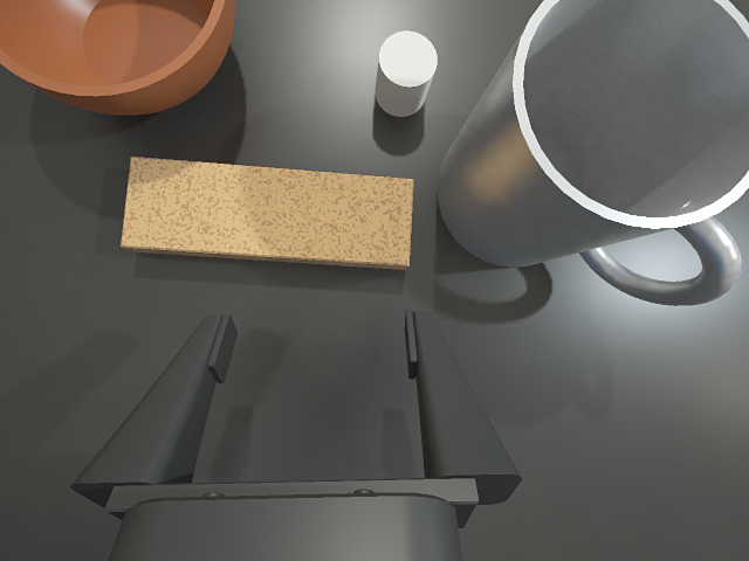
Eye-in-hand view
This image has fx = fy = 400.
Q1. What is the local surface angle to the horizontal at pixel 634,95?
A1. 90 degrees

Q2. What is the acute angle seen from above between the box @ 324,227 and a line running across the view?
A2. 3 degrees

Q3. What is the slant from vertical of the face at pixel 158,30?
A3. 90 degrees

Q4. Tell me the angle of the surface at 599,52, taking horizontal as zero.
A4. 90 degrees

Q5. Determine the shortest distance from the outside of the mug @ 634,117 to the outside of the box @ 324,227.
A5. 0.015 m

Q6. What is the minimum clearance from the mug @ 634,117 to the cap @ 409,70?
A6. 0.025 m

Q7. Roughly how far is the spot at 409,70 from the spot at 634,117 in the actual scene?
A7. 0.098 m

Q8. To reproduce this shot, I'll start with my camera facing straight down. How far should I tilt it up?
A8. 6 degrees

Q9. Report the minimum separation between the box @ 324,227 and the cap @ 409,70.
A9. 0.038 m

